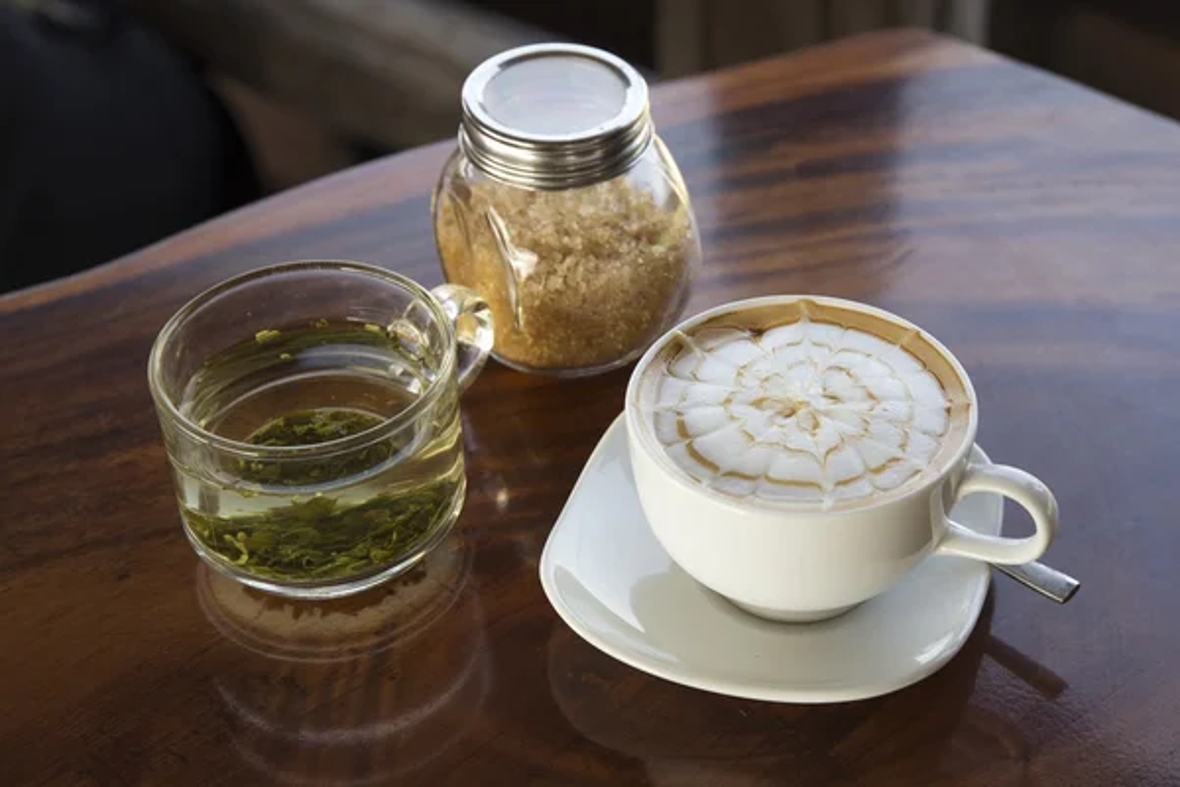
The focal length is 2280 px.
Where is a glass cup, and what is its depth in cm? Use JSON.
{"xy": [317, 423], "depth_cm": 74.3}
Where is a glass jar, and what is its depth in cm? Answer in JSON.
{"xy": [567, 209], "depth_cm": 76.6}
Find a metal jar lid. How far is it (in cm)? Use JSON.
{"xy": [555, 117], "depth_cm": 77.8}
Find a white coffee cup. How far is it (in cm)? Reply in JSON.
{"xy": [823, 540], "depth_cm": 64.8}
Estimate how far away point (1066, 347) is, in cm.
80.7
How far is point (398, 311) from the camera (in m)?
0.76
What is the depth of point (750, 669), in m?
0.68
